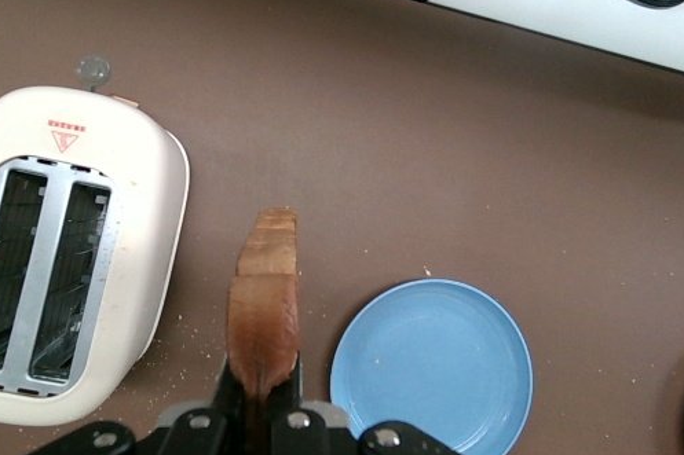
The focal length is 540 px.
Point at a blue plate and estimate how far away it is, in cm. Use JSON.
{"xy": [432, 356], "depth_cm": 52.5}
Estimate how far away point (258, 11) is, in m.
0.532
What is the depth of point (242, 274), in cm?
14.7
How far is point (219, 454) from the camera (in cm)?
10.8
